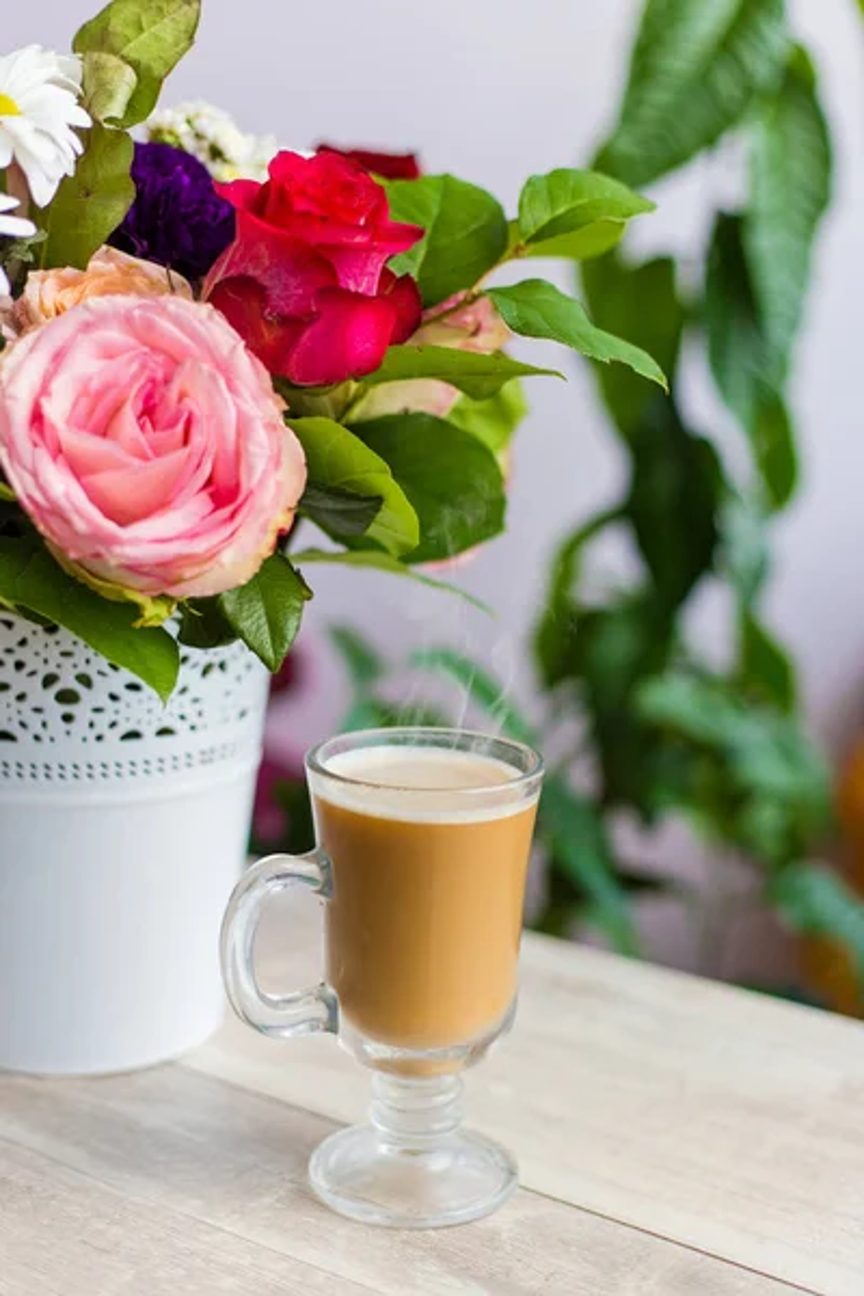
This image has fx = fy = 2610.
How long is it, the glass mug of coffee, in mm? 154
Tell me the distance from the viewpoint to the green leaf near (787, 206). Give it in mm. 1392
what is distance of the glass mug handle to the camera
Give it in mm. 812
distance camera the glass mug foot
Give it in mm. 833
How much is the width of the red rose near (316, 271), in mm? 66
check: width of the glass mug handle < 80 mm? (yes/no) yes
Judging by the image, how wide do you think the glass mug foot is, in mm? 65
